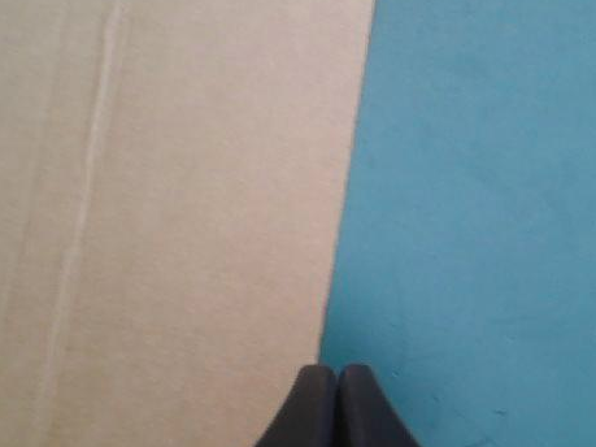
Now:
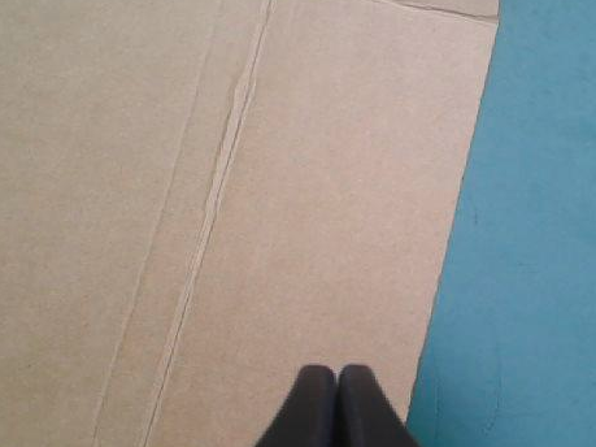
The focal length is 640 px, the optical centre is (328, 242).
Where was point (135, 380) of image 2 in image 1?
[25, 353]
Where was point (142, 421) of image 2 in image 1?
[37, 395]
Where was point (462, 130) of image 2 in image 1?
[354, 69]
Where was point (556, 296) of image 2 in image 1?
[452, 235]
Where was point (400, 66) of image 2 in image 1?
[286, 1]
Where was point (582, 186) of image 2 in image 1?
[474, 123]
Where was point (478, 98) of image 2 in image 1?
[368, 34]
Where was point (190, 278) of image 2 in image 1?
[75, 242]
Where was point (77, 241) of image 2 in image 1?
out of view
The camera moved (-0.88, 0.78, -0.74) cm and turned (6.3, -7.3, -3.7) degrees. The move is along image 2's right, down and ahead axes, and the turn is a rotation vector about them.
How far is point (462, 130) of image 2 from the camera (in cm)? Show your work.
Same point in image 1: (354, 69)
Lens distortion: small
With the camera's turn undone = (354, 69) rotated by (-6.3, 7.3, 3.7) degrees = (444, 145)
Parallax in x = 444 - 462 = -18 px
Pixels from centre = 444 - 328 = 116 px
Depth = (focal length * move right - pixels from centre * move ahead) / parallax = (640 * (-0.88) - 116 * (-0.74)) / (-18) = (-563.2 - (-85.84)) / (-18) = -477.36 / (-18) = 26.5 cm
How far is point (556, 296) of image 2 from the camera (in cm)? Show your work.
Same point in image 1: (452, 235)
Lens distortion: small
With the camera's turn undone = (452, 235) rotated by (-6.3, 7.3, 3.7) degrees = (538, 318)
Parallax in y = 318 - 296 = 22 px
Pixels from centre = 318 - 242 = 76 px
Depth = (focal length * move down - pixels from centre * move ahead) / parallax = (640 * 0.78 - 76 * (-0.74)) / 22 = (499.2 - (-56.24)) / 22 = 555.44 / 22 = 25.2 cm
